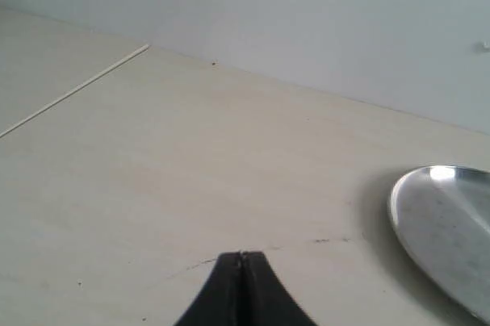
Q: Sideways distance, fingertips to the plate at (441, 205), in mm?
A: 229 mm right
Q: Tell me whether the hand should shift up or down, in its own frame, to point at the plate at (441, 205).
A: down
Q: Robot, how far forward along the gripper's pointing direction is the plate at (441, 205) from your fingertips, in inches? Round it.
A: 12 in
